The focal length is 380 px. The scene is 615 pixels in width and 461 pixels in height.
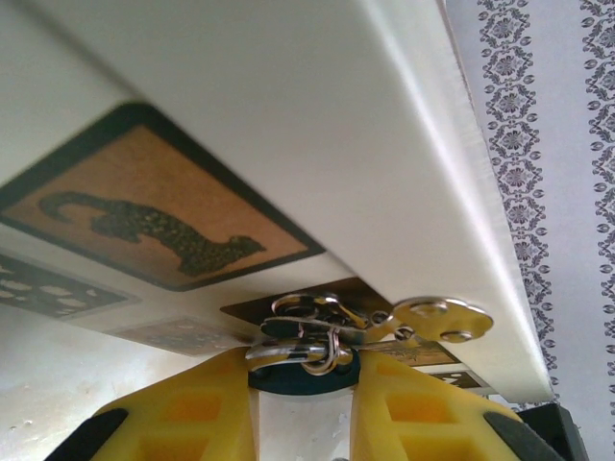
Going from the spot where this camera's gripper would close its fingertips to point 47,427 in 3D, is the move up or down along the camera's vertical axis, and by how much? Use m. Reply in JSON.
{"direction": "down", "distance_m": 0.021}

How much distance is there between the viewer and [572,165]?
560 mm

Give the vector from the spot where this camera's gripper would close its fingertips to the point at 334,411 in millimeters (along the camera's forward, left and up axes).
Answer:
(140, -20, -76)

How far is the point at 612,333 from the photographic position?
54.7cm

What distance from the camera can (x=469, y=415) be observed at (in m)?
0.063

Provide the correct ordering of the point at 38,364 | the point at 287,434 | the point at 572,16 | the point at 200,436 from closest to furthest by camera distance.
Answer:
1. the point at 200,436
2. the point at 38,364
3. the point at 287,434
4. the point at 572,16

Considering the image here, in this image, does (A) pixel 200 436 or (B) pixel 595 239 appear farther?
(B) pixel 595 239

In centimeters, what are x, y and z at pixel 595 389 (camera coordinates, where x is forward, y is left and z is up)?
(56.3, -44.3, -23.5)

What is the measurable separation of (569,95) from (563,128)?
1.87 inches

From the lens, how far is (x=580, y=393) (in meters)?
0.574

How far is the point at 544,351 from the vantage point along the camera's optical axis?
595 mm

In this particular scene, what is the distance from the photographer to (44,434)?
0.348 feet

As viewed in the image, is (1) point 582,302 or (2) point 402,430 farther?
(1) point 582,302

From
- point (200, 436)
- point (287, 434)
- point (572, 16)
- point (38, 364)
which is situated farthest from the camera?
point (572, 16)

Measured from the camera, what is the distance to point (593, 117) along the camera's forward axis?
1.781 feet

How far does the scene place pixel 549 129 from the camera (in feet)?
1.881

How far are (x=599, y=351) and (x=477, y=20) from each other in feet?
1.811

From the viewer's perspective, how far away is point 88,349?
118 millimetres

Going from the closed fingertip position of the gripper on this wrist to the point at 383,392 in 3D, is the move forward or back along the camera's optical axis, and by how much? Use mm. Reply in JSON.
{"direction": "back", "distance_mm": 23}

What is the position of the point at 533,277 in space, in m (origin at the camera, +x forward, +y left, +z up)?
(0.597, -0.370, -0.069)

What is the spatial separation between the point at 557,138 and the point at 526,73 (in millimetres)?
115

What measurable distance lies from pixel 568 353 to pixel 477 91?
442mm

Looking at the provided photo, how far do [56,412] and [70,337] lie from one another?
2.1 cm

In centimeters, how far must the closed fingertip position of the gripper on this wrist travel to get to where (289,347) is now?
1.8

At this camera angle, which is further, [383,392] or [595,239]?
[595,239]

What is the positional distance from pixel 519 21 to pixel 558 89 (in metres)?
0.126

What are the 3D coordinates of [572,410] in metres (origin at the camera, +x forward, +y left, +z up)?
(0.581, -0.421, -0.275)
